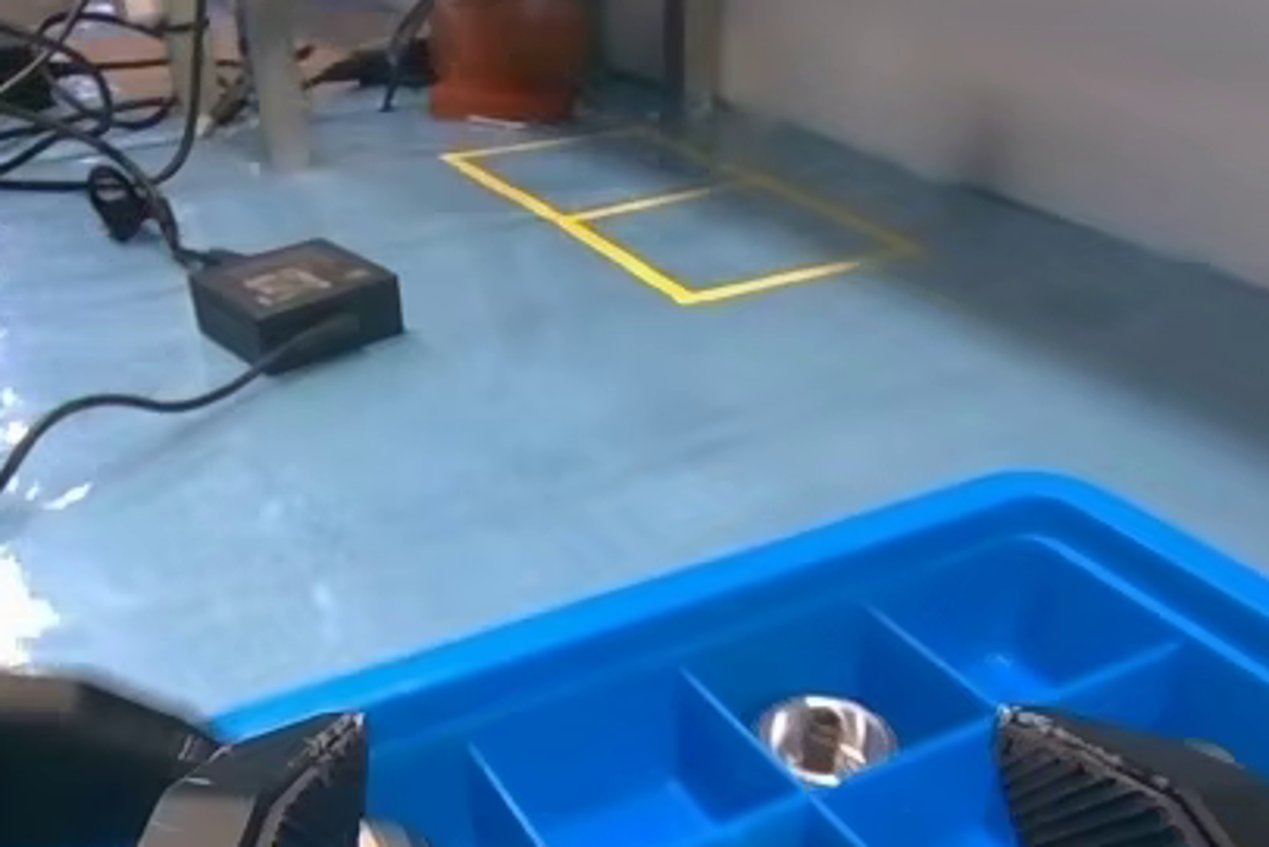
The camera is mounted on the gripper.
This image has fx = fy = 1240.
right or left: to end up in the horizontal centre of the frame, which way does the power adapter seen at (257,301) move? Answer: right
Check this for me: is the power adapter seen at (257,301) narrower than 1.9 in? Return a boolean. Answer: false
